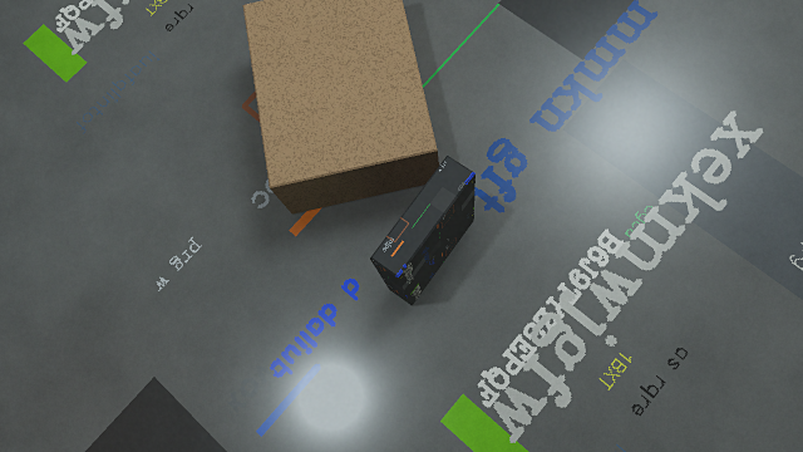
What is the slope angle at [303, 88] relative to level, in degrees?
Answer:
0°
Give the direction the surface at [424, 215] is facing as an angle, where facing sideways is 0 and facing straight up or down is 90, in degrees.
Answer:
90°
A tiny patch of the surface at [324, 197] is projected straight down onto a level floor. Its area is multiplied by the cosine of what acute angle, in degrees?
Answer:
90°
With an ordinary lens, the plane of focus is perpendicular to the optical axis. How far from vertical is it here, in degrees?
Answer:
73°
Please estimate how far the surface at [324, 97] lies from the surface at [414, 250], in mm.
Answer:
102 millimetres
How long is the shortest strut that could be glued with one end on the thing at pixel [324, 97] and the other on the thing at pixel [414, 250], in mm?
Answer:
15 millimetres
